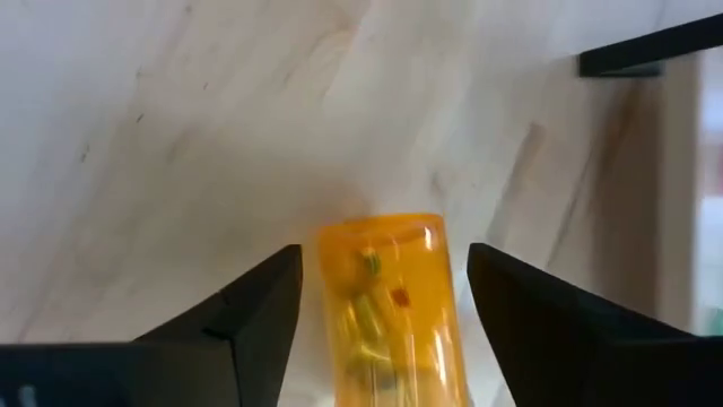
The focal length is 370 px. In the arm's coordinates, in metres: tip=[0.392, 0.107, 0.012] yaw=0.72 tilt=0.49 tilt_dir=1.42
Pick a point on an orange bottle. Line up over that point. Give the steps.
Orange bottle: pixel (384, 296)
Going straight down, the gripper lands at: (393, 263)
Error right in the image ~ -0.004 m
Error up in the image ~ -0.008 m
Image right, in the arm's axes = (cos(yaw), sin(yaw)) = (cos(0.72), sin(0.72)) = (0.752, 0.659)
Image up, in the arm's axes = (-sin(yaw), cos(yaw)) = (-0.659, 0.752)
Move = error right * image right + error up * image up = -0.004 * (0.752, 0.659) + (-0.008) * (-0.659, 0.752) = (0.002, -0.009) m
Goal = tip + move = (0.392, 0.107) + (0.002, -0.009) = (0.394, 0.098) m
Length of the move = sqrt(0.002**2 + (-0.009)**2) = 0.009 m
Lined up before the move (within 0.02 m)? 0.009 < 0.02, so yes
